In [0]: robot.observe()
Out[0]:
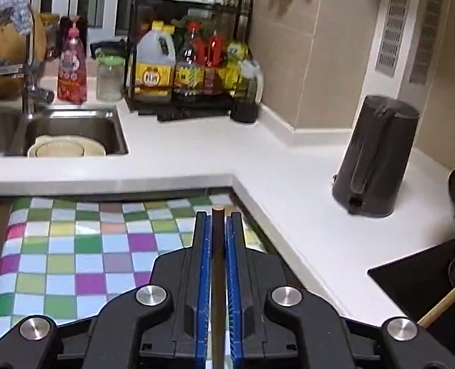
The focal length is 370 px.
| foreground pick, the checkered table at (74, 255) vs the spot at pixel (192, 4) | checkered table at (74, 255) |
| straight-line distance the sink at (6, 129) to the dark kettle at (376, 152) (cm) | 103.4 |
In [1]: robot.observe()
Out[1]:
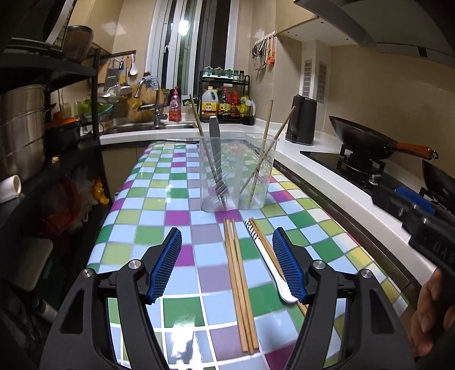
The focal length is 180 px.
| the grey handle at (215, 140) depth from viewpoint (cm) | 29.0 |
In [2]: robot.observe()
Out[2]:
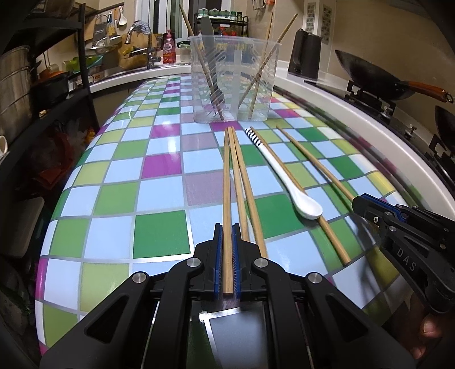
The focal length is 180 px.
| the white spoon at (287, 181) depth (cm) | 18.0 |
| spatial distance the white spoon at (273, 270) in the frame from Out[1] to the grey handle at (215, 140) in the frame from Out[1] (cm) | 22.7 |
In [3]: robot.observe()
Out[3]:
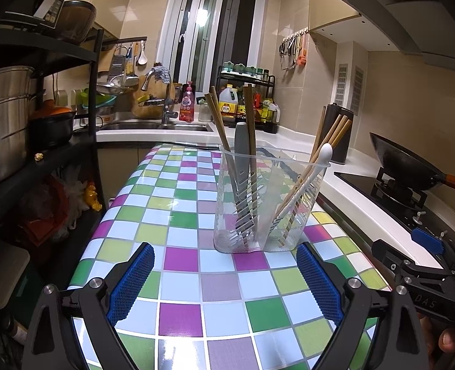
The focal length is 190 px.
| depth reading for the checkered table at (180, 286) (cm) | 20.7 |
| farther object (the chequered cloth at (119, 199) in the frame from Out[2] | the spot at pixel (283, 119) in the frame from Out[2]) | spot at pixel (283, 119) in the frame from Out[2] |
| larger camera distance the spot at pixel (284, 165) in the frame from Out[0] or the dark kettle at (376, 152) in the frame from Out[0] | spot at pixel (284, 165) in the frame from Out[0] |
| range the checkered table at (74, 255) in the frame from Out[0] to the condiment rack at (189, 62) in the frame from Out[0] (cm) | 75.4 |
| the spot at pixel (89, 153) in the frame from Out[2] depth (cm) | 20.7 |
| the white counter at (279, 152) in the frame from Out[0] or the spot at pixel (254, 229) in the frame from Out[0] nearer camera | spot at pixel (254, 229) in the frame from Out[0] |
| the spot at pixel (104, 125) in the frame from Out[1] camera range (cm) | 102.6 |
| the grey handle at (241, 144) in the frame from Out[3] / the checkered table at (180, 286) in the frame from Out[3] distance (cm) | 18.7 |
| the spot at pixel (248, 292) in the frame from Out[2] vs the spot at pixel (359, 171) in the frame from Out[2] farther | spot at pixel (359, 171) in the frame from Out[2] |
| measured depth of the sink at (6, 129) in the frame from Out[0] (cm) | 100.6 |
